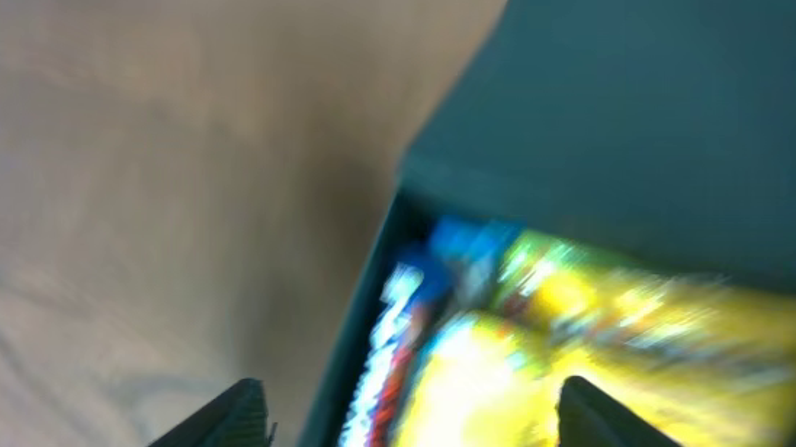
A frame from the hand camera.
### I need to know whether the container located at [674, 113] is less than 100 millimetres from the hand's fingertips.
nope

### I need to know whether the yellow packet located at [629, 375] is less than 90 millimetres from the hand's fingertips.
nope

